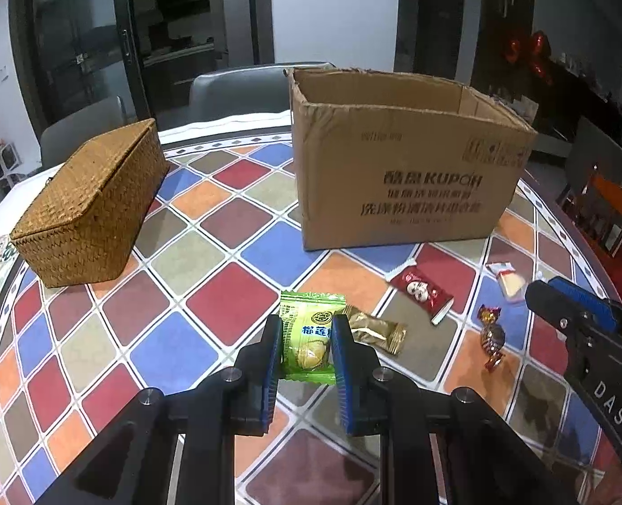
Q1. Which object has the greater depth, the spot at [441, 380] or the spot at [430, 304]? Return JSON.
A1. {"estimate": "spot at [430, 304]"}

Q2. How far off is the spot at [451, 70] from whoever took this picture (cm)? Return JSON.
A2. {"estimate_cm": 205.6}

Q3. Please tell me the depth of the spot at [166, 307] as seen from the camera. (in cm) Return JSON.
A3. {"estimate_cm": 23.5}

